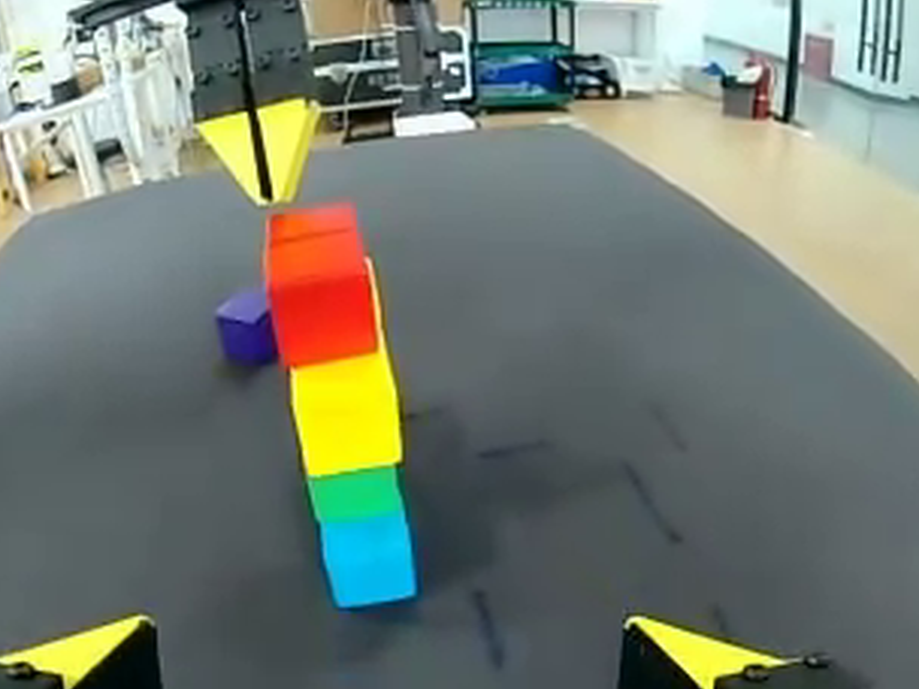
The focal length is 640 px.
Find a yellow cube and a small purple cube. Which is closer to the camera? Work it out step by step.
Yellow cube: at (343, 397), depth ~ 18.4 cm
Small purple cube: at (249, 336), depth ~ 34.7 cm
Comparison: 18.4 < 34.7
Closer to the camera: yellow cube
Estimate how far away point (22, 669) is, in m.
0.07
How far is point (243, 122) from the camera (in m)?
0.21
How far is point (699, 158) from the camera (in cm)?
289.1
